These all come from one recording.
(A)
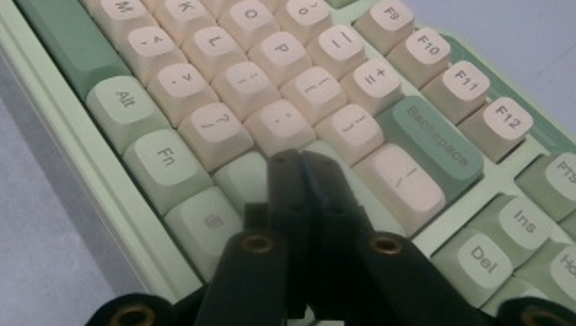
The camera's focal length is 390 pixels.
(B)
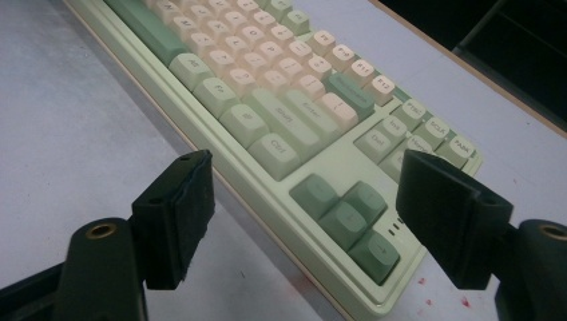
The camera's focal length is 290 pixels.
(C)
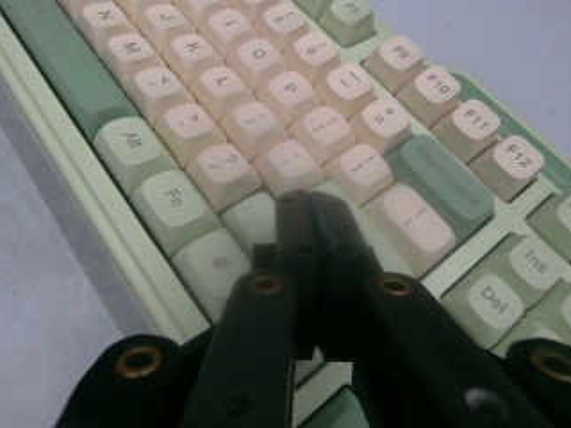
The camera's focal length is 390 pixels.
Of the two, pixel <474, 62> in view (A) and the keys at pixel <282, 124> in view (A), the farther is pixel <474, 62> in view (A).
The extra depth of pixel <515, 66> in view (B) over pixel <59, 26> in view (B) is 113 cm.
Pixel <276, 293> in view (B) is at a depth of 13 cm.
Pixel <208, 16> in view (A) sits 14 cm from the camera.
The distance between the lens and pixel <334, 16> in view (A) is 16 cm.
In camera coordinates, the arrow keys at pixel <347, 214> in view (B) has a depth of 13 cm.
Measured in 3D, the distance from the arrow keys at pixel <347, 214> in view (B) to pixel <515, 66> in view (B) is 163 cm.
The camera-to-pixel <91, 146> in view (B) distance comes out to 14 cm.
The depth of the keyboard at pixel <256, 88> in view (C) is 14 cm.
